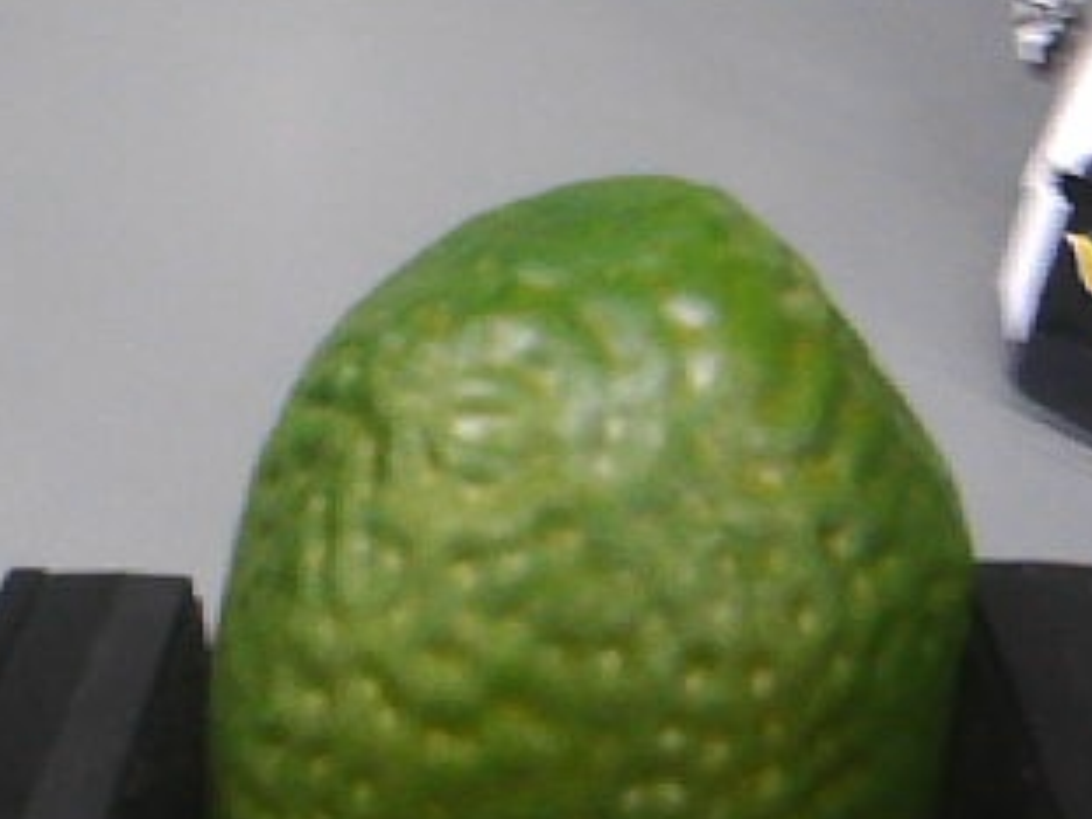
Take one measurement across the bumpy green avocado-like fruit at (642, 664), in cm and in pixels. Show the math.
True size ≈ 4.8 cm
Edge pixels: (219, 638), (949, 684)
Apparent size = √((949 − 219)² + (684 − 638)²) = 731 px
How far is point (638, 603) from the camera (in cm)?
10.0
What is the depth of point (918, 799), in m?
0.116
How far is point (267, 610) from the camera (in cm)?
10.9
